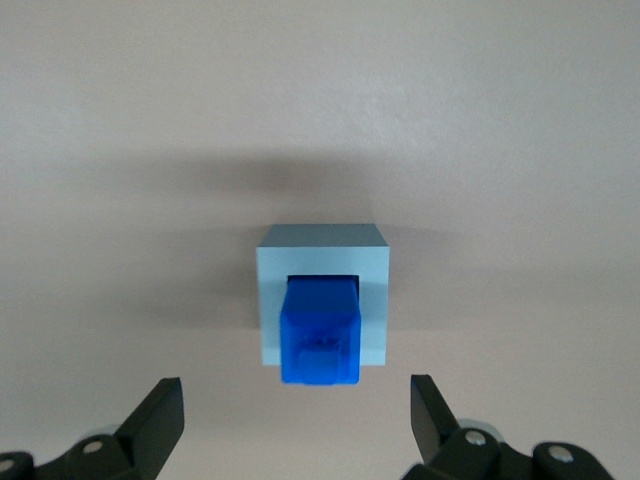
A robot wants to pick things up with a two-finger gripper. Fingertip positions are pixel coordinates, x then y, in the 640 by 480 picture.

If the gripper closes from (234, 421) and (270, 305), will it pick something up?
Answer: No

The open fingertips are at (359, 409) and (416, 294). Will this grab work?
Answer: No

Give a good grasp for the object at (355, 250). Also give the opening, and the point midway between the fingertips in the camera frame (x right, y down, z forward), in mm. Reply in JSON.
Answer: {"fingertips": [[250, 332], [389, 334]], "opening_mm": 86, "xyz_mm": [-3, 57, 236]}

